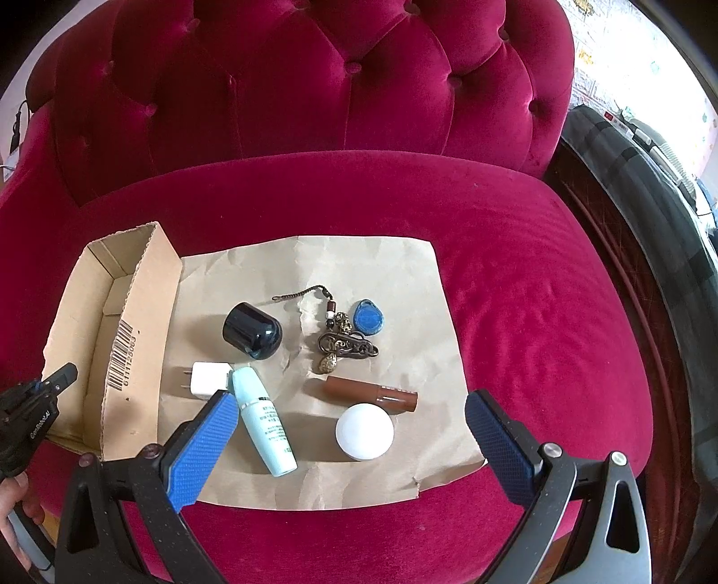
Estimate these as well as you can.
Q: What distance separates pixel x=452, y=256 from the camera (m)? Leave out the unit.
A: 0.289
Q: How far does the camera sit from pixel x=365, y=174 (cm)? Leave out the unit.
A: 35.1
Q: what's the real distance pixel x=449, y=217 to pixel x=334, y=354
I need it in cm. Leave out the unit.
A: 22.6
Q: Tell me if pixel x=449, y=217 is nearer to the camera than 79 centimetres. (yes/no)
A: yes
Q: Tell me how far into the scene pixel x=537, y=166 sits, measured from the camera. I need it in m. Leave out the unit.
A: 0.434
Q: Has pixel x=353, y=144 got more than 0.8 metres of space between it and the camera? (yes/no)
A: no
